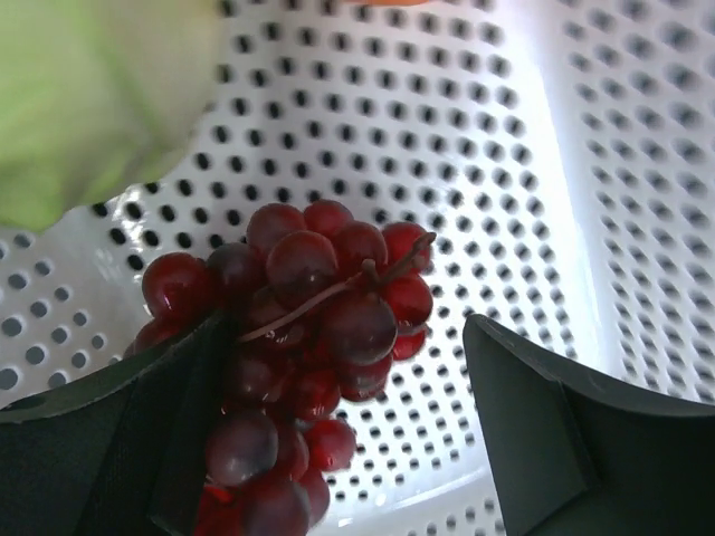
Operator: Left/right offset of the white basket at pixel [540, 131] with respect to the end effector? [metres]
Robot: 0.079 metres to the right
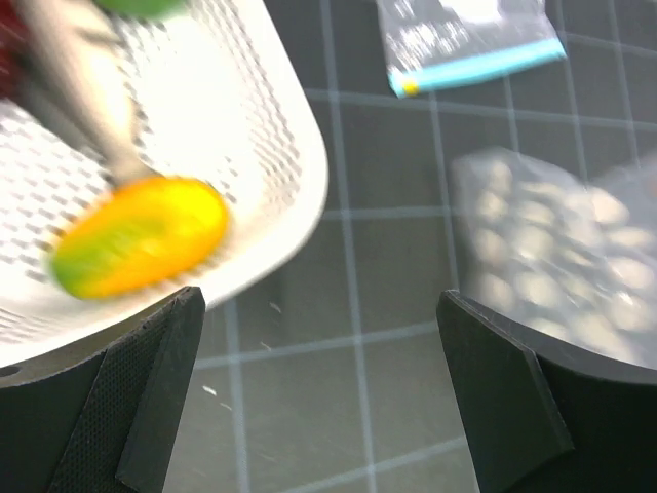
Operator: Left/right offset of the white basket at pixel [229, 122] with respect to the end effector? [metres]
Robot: 0.074 metres to the left
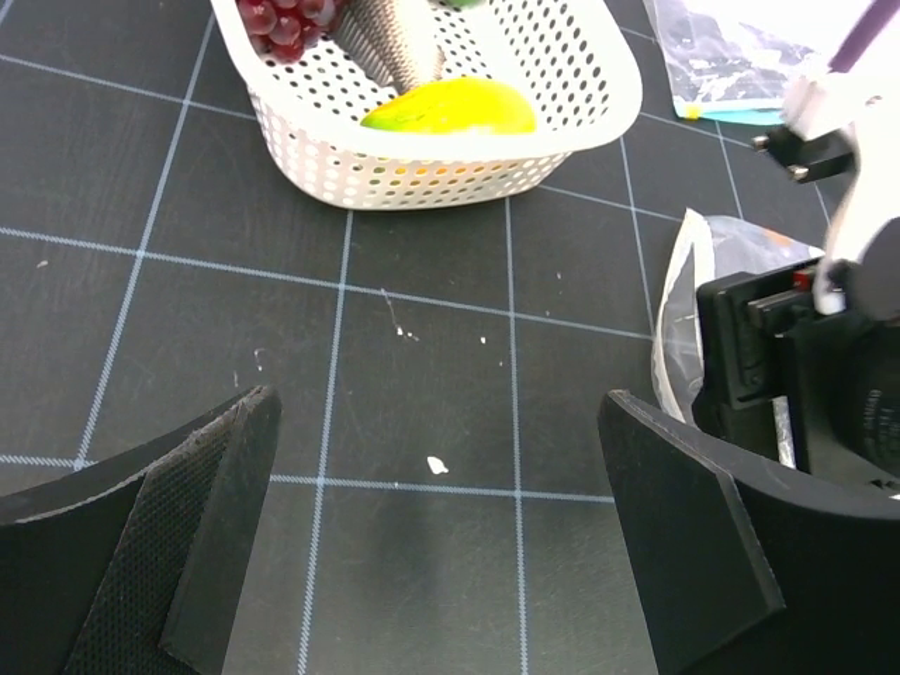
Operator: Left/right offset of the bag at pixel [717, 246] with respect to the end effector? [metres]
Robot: 0.187 metres to the right
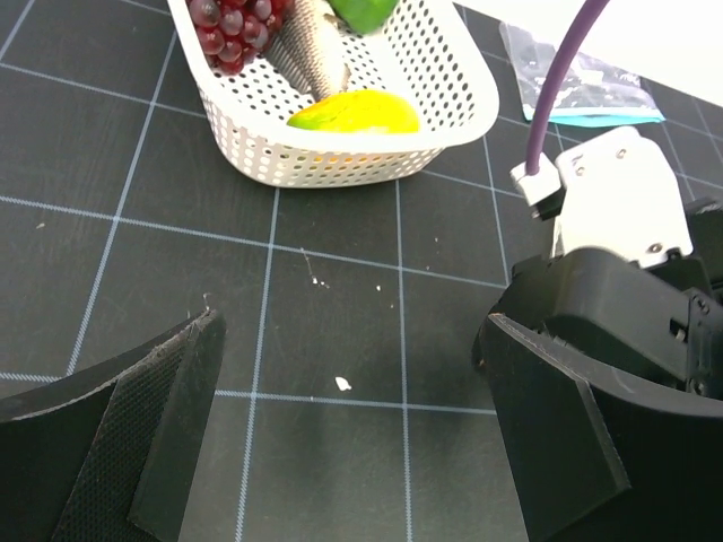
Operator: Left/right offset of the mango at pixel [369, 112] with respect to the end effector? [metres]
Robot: 0.011 metres to the right
